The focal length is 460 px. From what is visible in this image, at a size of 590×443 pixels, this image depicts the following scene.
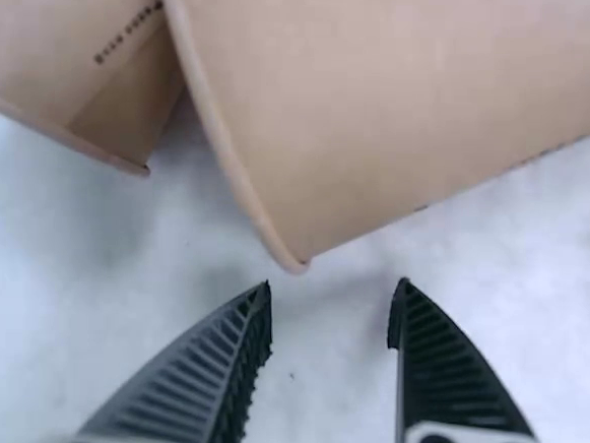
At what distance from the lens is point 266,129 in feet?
0.23

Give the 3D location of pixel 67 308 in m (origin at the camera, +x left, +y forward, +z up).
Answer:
(0.078, 0.158, -0.030)

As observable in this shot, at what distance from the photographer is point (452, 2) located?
67mm

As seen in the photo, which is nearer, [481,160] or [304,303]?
[481,160]

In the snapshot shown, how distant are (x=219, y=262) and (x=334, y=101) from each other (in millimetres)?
84

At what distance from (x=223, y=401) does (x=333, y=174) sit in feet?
0.15

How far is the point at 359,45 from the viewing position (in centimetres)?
6.9

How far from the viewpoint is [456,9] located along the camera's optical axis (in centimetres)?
6.7

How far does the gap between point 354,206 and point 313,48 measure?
28 mm

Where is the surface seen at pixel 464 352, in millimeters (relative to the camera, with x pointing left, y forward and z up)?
(-33, 91, -26)

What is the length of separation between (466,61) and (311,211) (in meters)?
0.03

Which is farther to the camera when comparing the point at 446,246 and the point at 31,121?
the point at 446,246

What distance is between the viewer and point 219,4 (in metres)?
0.07

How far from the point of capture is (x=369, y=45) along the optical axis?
0.07 meters

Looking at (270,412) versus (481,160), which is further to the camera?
(270,412)

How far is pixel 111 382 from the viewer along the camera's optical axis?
6.02 inches

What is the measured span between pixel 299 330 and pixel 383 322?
2.5 centimetres

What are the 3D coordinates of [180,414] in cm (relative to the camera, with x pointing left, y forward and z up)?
(1.9, 7.8, -3.2)

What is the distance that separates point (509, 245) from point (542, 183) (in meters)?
0.02

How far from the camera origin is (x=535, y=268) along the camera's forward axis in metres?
0.12

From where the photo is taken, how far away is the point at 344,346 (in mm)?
131
